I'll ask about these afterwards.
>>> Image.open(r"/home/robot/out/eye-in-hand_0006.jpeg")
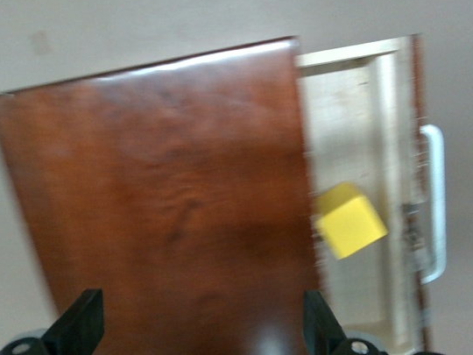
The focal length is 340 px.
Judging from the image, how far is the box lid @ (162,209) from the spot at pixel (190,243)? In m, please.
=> The distance of the box lid @ (162,209) from the spot at pixel (190,243) is about 0.038 meters.
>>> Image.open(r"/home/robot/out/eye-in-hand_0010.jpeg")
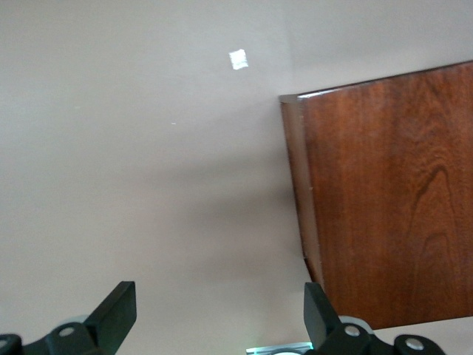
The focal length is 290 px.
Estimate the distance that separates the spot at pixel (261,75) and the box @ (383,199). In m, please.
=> A straight line from the spot at pixel (261,75) to the box @ (383,199) would be 0.299 meters long.
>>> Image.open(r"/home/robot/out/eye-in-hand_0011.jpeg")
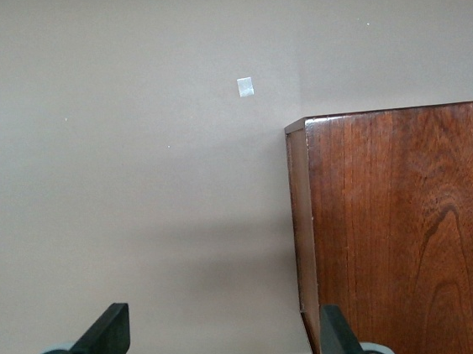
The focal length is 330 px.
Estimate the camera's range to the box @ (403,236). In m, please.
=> Seen from the camera, the box @ (403,236) lies at a depth of 0.360 meters.
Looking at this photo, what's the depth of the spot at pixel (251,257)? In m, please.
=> The spot at pixel (251,257) is at a depth of 0.579 meters.
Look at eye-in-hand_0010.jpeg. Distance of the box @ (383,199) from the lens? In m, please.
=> The box @ (383,199) appears at a camera distance of 0.353 meters.
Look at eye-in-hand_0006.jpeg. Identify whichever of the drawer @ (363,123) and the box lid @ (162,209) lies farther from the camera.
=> Comparing the box lid @ (162,209) and the drawer @ (363,123), the more distant object is the drawer.
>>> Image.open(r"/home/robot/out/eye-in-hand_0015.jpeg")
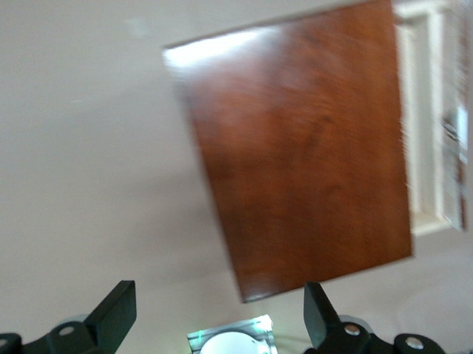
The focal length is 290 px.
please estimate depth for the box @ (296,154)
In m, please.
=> Relative to the camera, the box @ (296,154) sits at a depth of 0.346 meters.
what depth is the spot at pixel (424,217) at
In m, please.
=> Seen from the camera, the spot at pixel (424,217) lies at a depth of 0.484 meters.
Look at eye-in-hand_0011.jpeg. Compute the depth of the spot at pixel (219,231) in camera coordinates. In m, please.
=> The estimated depth of the spot at pixel (219,231) from the camera is 0.576 meters.
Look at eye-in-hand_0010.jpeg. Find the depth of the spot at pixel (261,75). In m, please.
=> The range from the camera to the spot at pixel (261,75) is 0.510 meters.
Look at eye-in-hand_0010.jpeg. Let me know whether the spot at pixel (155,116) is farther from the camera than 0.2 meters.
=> Yes.
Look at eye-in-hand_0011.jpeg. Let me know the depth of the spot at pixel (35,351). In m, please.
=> Measured from the camera, the spot at pixel (35,351) is 0.607 meters away.
